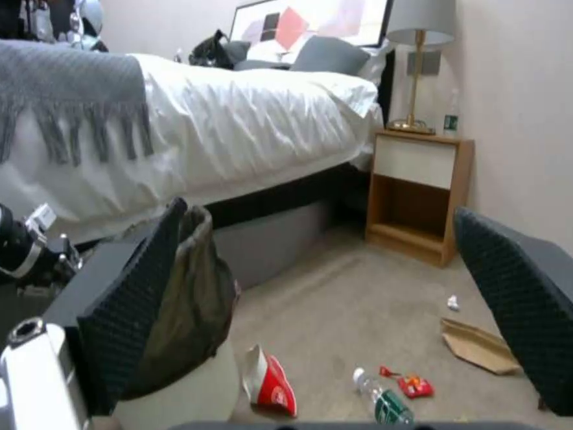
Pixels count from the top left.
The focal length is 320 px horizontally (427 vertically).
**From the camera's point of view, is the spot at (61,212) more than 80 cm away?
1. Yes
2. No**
2

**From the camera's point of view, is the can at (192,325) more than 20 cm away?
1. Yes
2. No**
1

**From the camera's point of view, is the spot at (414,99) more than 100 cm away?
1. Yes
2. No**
1

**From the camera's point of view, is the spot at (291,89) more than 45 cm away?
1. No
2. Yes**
2

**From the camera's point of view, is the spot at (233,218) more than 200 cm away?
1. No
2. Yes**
1

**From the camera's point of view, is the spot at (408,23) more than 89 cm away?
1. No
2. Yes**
2

